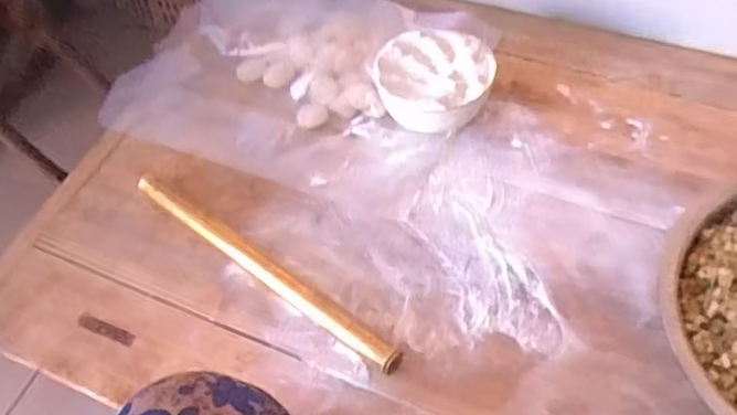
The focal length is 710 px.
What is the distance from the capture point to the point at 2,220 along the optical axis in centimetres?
123.5

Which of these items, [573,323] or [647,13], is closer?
[573,323]

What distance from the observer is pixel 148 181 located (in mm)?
690

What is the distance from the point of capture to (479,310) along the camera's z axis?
23.82 inches

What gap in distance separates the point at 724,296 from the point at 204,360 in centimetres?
40.9

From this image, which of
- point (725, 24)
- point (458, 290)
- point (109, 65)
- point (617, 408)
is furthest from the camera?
point (109, 65)

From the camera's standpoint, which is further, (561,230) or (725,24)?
(725,24)

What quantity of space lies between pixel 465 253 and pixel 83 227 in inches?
14.28

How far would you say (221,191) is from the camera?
2.291ft

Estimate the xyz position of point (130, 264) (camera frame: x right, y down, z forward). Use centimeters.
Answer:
(-21.9, 5.2, 65.0)

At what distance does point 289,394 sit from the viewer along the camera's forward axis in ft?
1.87

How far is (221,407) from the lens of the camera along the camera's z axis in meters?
0.38

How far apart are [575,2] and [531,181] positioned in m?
0.23

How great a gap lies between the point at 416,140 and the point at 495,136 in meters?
0.08

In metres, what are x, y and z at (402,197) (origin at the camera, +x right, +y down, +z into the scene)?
(0.032, -0.010, 0.675)

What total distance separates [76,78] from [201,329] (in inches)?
31.00

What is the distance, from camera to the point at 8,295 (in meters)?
0.65

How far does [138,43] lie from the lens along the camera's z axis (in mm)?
1335

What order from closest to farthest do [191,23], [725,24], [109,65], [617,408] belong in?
[617,408], [725,24], [191,23], [109,65]

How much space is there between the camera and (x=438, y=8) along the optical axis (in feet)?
2.68

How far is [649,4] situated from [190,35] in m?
0.51

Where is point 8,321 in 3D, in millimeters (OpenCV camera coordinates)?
(-322, 102, 631)

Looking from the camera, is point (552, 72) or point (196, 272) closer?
point (196, 272)
